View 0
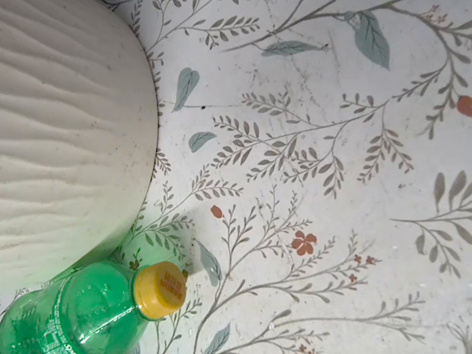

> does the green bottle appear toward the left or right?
Left
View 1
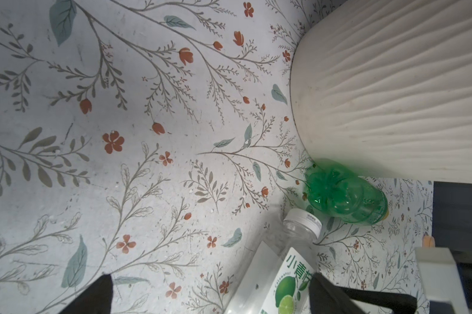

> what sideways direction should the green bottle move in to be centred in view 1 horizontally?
Left
